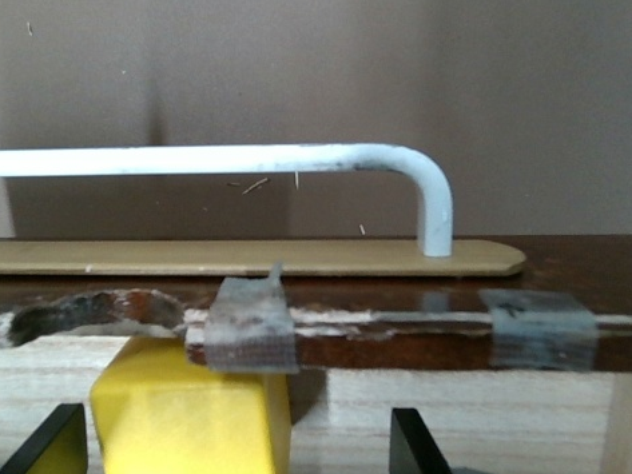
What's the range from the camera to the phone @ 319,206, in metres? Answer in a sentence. I can't find the phone in this picture.
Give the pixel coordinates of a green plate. This image doesn't seem to have a green plate in it.
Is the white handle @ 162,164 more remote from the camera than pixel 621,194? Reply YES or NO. NO.
